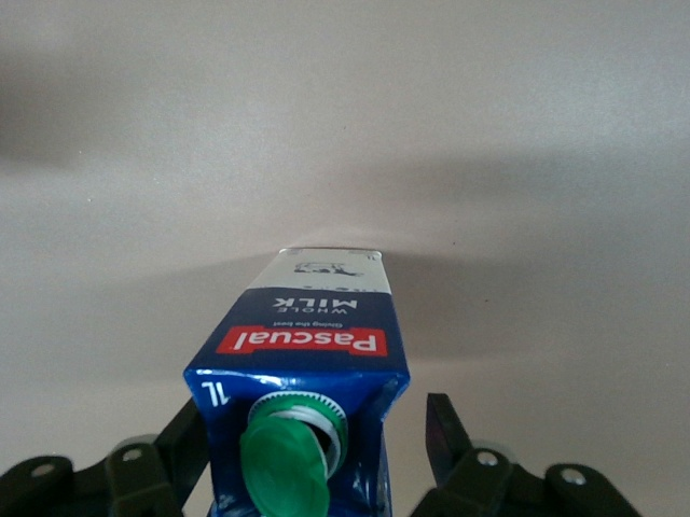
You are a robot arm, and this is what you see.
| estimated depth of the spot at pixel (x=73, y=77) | 285mm |
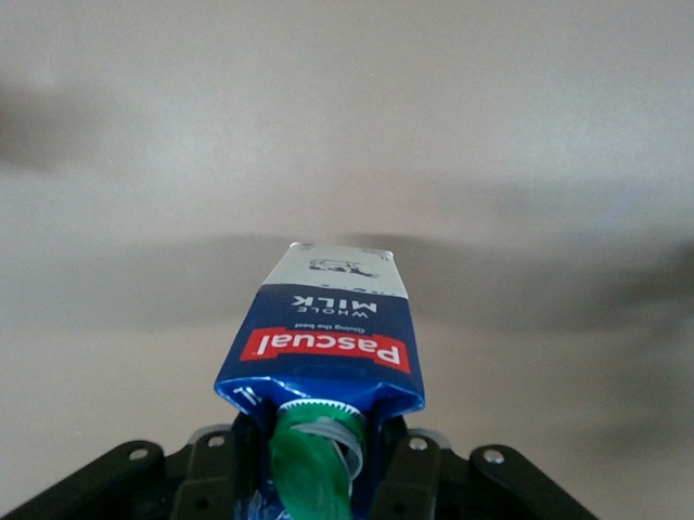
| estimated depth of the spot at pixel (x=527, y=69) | 390mm |
